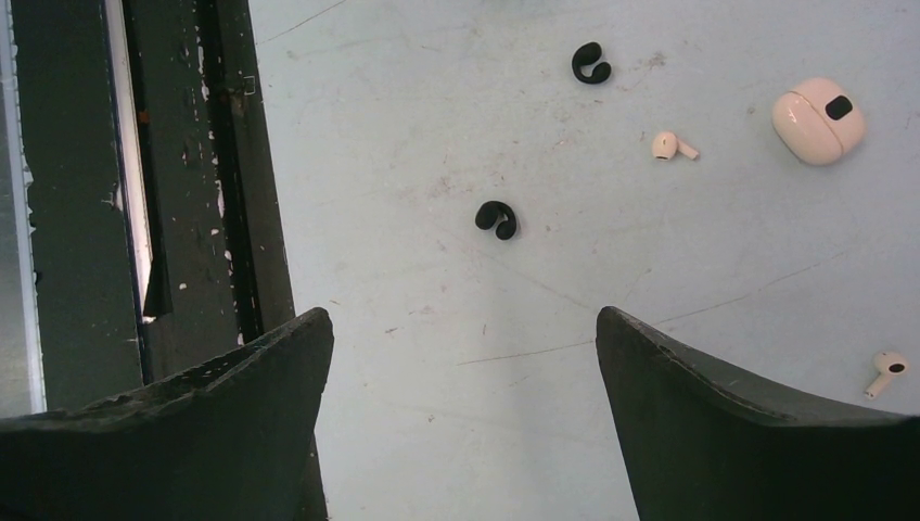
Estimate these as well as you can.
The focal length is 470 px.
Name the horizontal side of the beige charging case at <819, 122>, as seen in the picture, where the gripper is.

Left

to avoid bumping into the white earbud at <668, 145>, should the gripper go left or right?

Left

